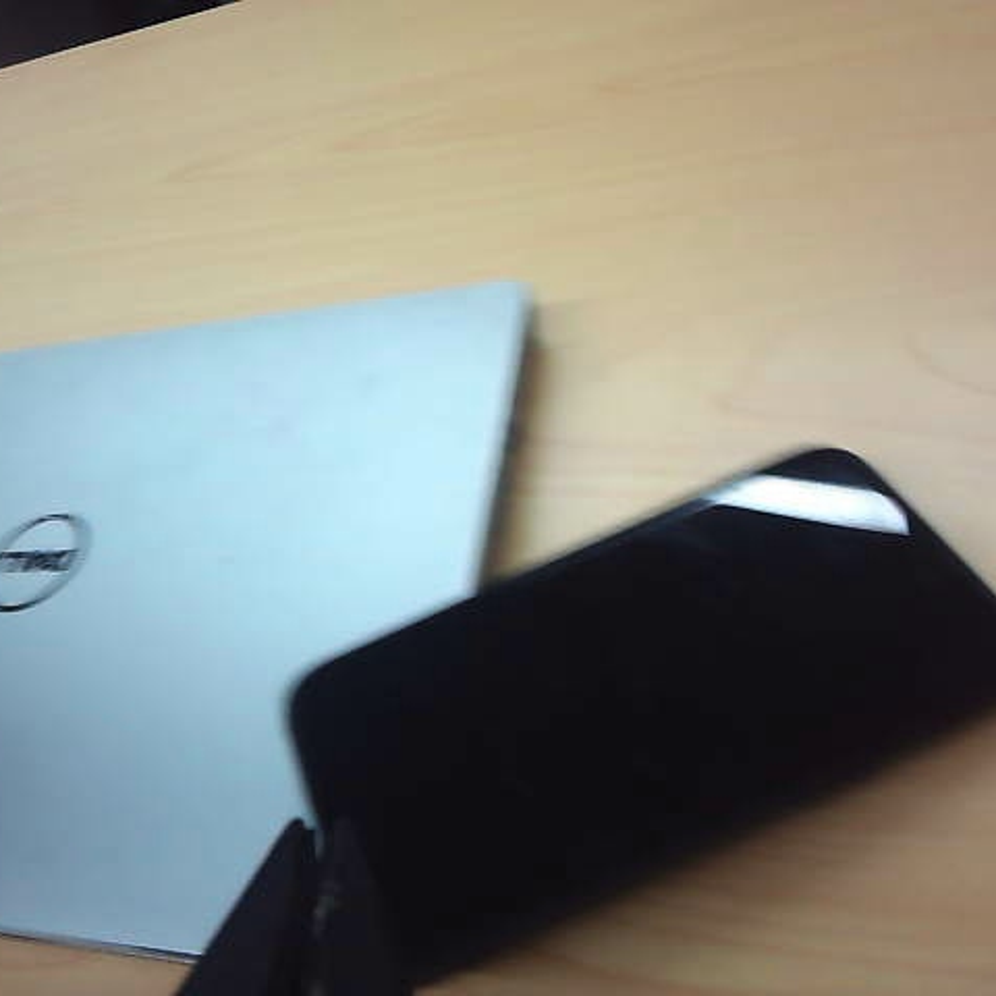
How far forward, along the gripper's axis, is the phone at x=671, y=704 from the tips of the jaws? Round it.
0.10 metres
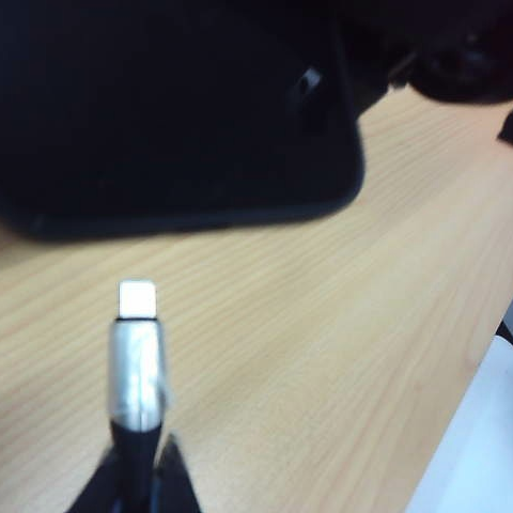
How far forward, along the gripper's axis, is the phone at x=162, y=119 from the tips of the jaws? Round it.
0.03 metres
